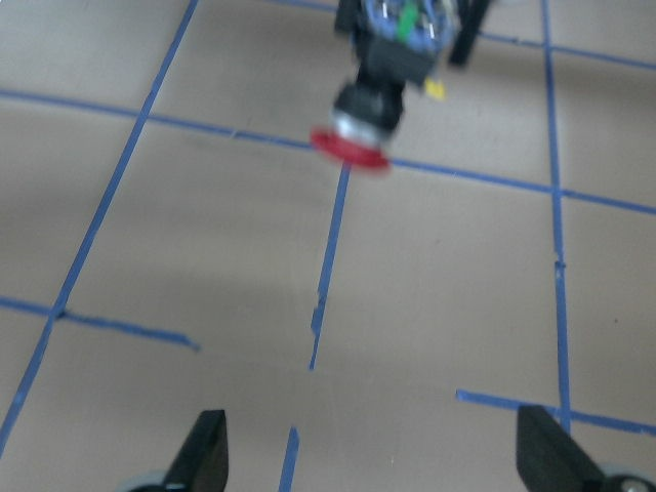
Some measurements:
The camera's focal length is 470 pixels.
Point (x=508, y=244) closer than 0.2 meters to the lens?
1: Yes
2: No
2
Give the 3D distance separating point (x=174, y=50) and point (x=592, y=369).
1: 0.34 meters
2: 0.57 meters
2
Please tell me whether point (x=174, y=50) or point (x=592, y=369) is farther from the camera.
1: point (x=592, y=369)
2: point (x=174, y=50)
2
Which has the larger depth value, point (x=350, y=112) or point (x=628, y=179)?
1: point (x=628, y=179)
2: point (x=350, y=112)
1
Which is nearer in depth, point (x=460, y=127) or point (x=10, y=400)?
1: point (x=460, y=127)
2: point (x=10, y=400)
2
